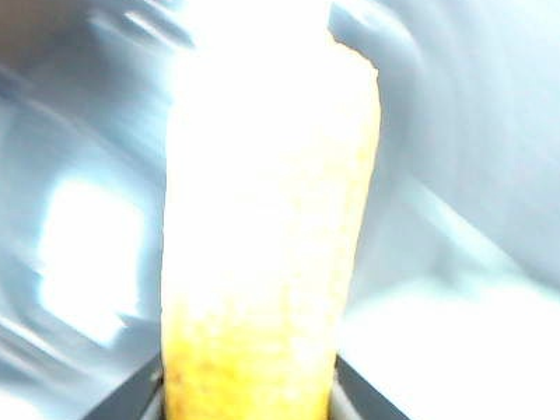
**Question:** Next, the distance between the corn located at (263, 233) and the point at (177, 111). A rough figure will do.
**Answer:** 3 centimeters

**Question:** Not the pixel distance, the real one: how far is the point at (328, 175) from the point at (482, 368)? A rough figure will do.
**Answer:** 26 centimeters

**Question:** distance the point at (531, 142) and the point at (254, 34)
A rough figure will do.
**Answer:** 29 centimeters

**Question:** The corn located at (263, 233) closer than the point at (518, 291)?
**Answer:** yes

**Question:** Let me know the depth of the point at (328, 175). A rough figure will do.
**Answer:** 11 centimeters

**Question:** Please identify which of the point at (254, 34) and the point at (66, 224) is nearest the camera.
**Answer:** the point at (254, 34)

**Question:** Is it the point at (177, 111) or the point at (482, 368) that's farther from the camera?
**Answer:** the point at (482, 368)

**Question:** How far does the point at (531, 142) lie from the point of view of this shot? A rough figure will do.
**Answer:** 36 centimeters

